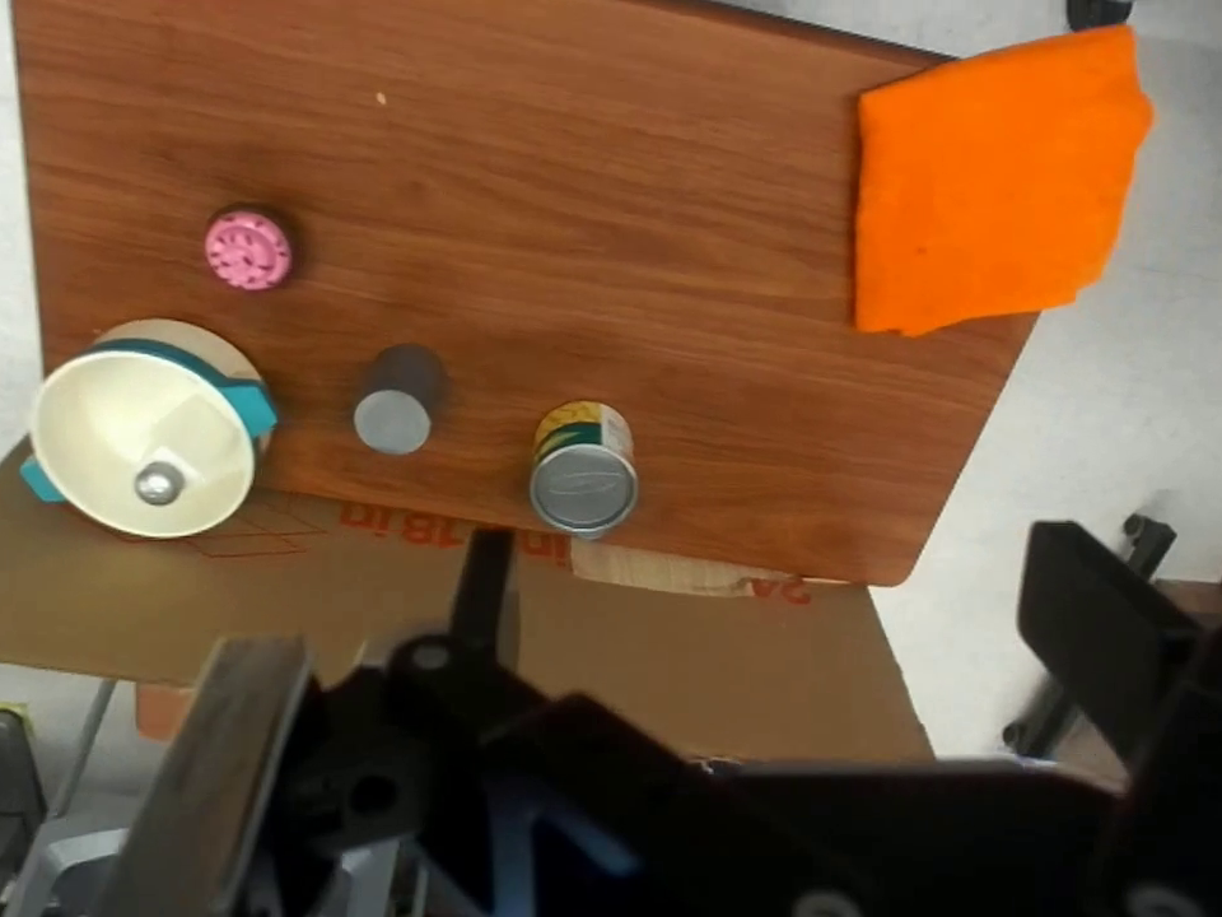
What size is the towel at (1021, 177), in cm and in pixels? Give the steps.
Actual span: about 15.5 cm
Endpoints: (855, 212), (1134, 155)
Span in the image = sqrt((1134 - 855)^2 + (212 - 155)^2) = 285 px
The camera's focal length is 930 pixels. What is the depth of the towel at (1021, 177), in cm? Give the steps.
Depth = focal length * actual span / span in the image = 930 * 15.5 / 285 = 50.6 cm
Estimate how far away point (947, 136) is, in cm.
51.5
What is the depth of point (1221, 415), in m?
1.49
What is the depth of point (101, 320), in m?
0.58
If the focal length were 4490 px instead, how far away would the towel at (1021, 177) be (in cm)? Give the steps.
Depth = focal length * actual span / span in the image = 4490 * 15.5 / 285 = 244.2 cm
